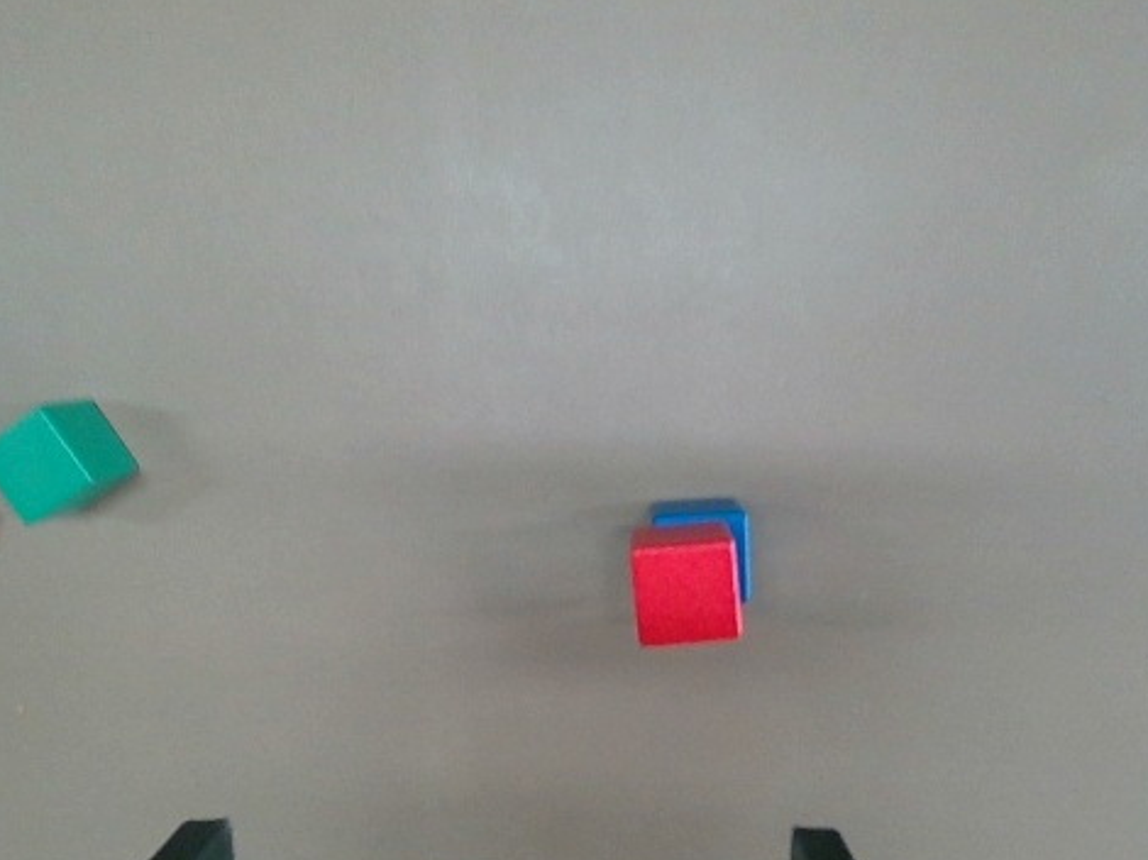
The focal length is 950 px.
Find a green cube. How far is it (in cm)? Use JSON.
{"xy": [64, 455], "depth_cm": 50.2}
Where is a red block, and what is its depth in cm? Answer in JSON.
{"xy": [682, 565], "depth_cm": 44.6}
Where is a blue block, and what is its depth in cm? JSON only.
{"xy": [682, 511], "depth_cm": 50.4}
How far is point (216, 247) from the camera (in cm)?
52.7
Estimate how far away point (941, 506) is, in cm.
53.3
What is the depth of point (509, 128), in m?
0.508
